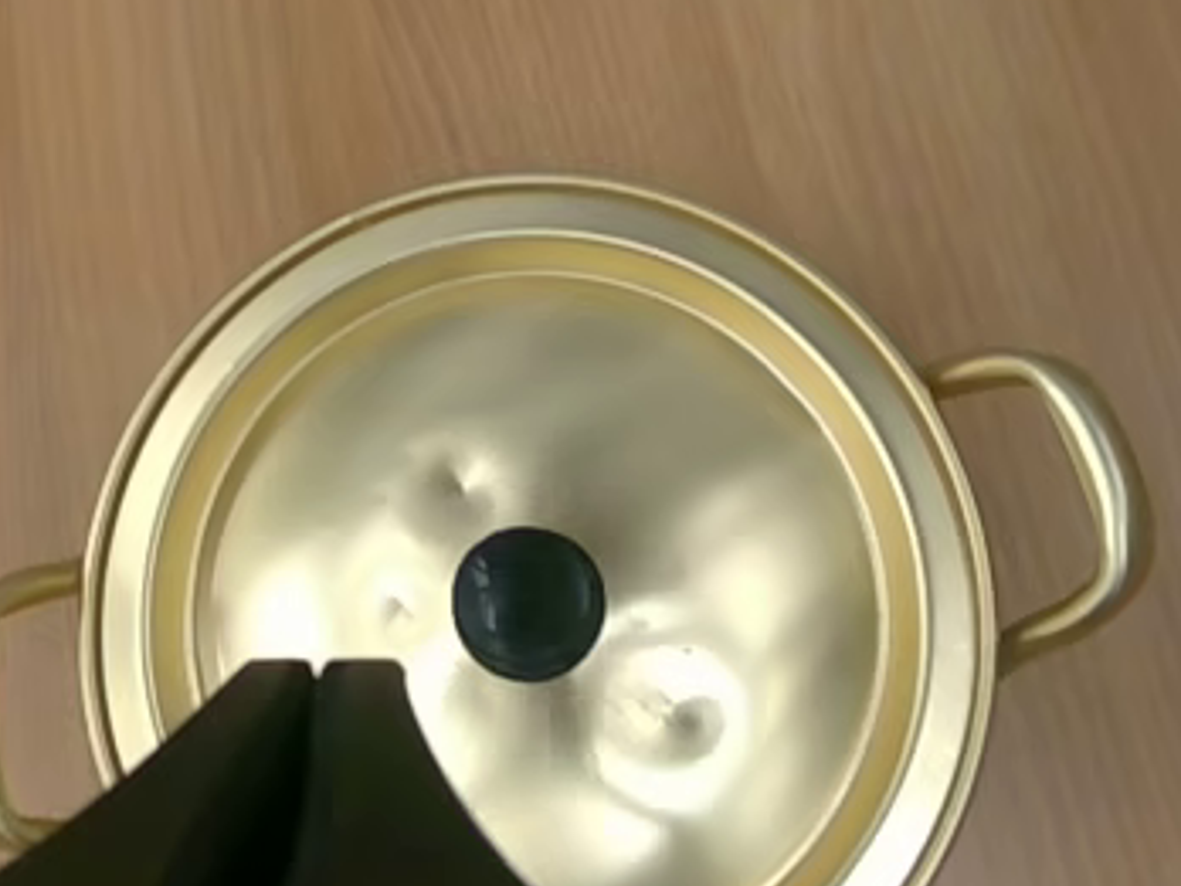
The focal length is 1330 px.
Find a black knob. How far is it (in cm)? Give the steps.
Location: (534, 602)
Endpoints: (529, 527), (529, 684)
Apparent span = 684 - 527 = 157 px
True span: about 2.6 cm
Depth = focal length * true span / apparent span = 1330 * 2.6 / 157 = 22.0 cm
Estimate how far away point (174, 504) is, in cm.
27.2
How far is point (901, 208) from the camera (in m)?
0.333
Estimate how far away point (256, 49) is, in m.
0.372
